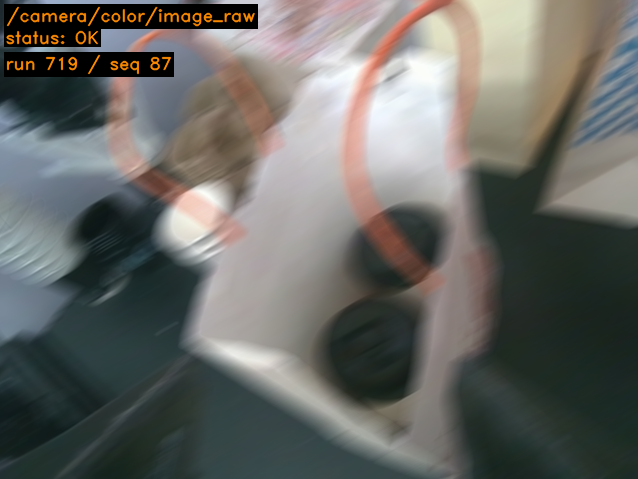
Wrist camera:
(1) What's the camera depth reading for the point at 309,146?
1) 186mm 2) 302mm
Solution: 2
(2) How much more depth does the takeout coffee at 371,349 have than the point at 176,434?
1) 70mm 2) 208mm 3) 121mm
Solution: 2
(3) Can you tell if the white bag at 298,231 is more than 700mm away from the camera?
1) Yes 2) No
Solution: 2
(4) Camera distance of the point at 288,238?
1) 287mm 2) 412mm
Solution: 1
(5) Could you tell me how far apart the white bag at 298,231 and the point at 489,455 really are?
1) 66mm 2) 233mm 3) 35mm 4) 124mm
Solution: 2
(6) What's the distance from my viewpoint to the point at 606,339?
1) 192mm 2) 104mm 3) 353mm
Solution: 3
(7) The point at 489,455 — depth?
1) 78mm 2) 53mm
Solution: 1
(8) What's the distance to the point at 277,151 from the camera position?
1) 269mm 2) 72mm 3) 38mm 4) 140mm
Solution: 1
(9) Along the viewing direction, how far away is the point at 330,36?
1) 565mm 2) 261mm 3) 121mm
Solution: 1
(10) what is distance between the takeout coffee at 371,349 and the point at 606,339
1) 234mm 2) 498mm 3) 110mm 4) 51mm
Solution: 1
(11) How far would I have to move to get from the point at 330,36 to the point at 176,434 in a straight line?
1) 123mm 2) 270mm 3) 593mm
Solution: 3
